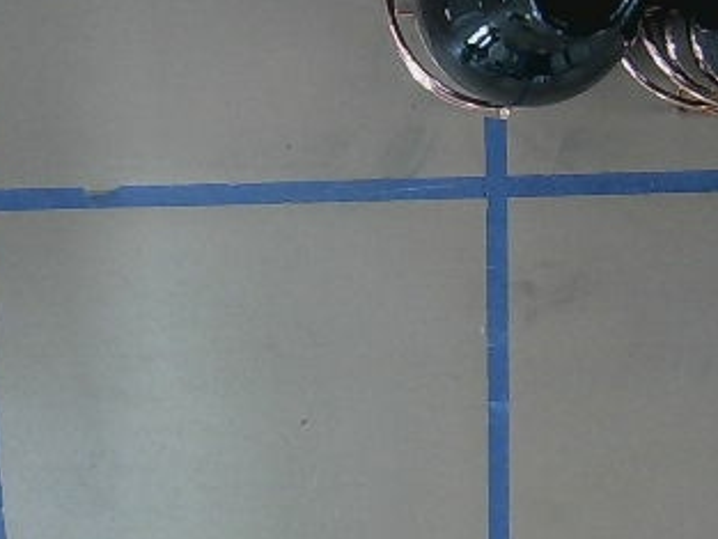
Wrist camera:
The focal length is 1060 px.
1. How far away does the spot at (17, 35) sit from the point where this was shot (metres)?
roughly 0.486m
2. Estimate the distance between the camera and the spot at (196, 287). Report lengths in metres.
roughly 0.497m
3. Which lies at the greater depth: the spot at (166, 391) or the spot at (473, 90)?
the spot at (166, 391)
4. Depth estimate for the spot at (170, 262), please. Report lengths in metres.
roughly 0.496m
